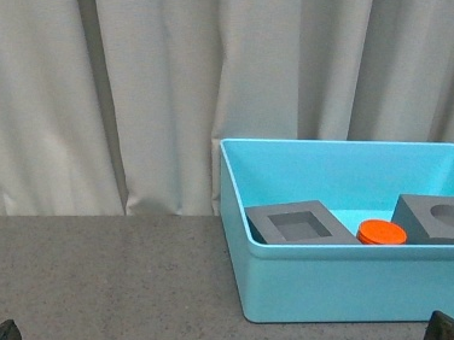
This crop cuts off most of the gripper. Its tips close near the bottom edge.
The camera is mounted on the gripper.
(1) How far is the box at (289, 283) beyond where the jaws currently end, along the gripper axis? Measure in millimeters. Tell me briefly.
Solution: Around 291 millimetres to go.
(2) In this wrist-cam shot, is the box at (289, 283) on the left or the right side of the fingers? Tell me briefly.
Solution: right
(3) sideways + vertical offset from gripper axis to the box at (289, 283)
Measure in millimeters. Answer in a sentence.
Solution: Shift 99 millimetres to the right and 190 millimetres down.
